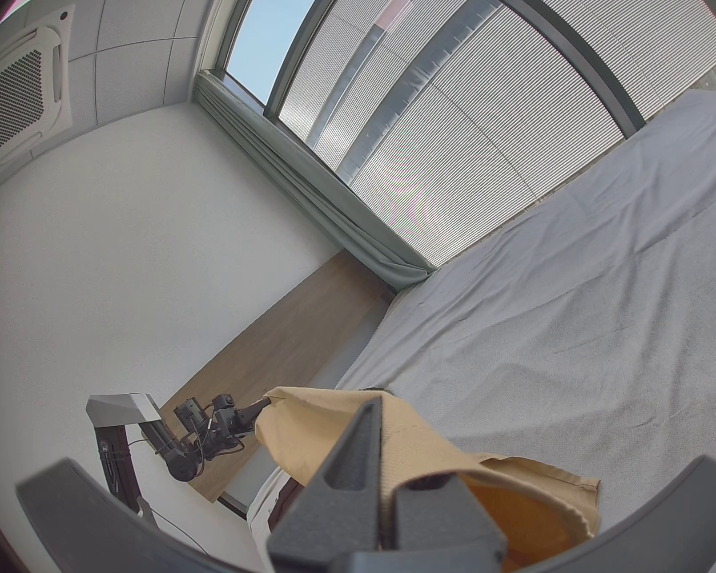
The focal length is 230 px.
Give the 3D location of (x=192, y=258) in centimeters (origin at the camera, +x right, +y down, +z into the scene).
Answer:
(-86.3, -13.6, 106.4)

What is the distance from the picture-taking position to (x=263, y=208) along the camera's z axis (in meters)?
1.423

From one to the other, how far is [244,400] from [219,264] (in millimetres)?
684

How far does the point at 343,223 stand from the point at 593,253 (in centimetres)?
123.6

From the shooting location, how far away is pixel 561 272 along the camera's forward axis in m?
0.410

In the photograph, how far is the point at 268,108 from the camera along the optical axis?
54.60 inches

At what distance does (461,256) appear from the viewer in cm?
113.7

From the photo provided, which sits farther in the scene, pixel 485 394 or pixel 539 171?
pixel 539 171

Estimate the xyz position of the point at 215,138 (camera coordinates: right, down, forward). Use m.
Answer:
(-1.159, -1.141, 1.478)

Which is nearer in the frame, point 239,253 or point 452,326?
point 452,326

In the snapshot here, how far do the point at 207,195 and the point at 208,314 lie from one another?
0.781m

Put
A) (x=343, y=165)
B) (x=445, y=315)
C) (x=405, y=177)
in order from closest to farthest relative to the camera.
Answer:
(x=445, y=315) → (x=405, y=177) → (x=343, y=165)

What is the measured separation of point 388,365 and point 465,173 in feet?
3.199

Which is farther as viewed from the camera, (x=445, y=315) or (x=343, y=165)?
(x=343, y=165)

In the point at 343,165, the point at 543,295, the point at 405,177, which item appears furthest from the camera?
the point at 343,165

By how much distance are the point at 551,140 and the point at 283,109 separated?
1.681 m

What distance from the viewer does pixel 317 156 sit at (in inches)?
55.39

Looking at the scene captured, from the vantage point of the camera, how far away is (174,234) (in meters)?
1.062

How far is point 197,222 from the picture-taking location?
1.158 metres

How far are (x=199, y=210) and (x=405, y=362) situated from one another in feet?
4.511

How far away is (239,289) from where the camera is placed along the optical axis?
44.07 inches

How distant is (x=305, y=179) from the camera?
53.94 inches

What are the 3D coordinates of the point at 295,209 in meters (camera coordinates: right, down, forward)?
(-0.444, -0.530, 1.543)
